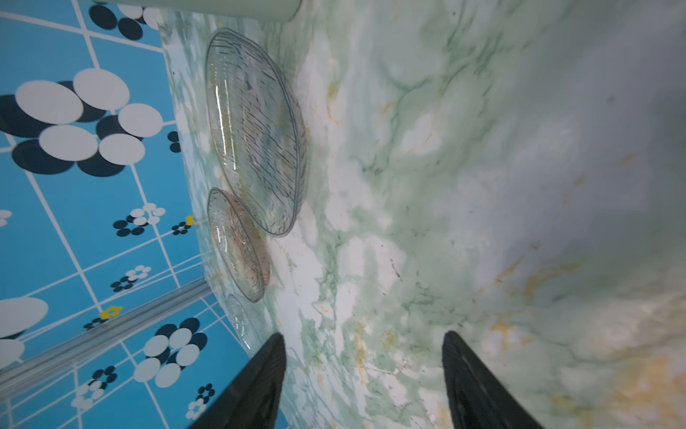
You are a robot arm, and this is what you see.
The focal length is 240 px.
The point at (142, 251) and the point at (628, 54): which one is nearer to the camera?
=> The point at (628, 54).
how far between the point at (142, 251) and the point at (628, 54)
=> Around 73.1cm.
Roughly how far is the point at (445, 80) from the point at (516, 121) in the actual scene?
=> Around 3.3cm.
Which one is more distant from the lens: the point at (445, 80) or the point at (114, 404)?
=> The point at (114, 404).
